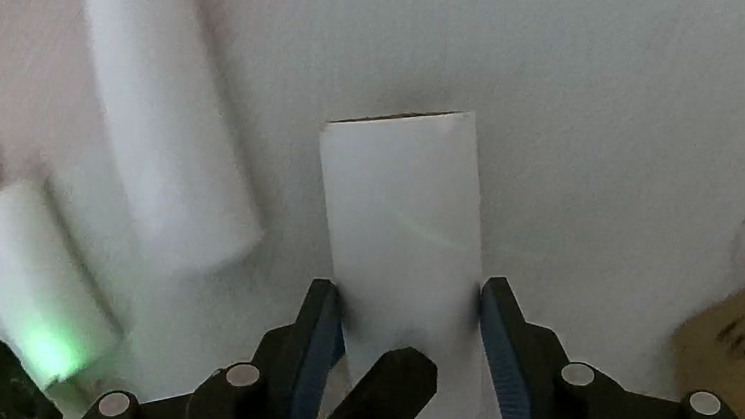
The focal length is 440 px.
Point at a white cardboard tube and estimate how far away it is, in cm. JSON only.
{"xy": [401, 183], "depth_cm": 10.9}
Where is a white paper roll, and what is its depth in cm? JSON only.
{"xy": [176, 153], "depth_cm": 13.8}
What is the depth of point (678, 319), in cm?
14.9
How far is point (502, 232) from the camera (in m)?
0.146
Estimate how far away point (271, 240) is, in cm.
15.0
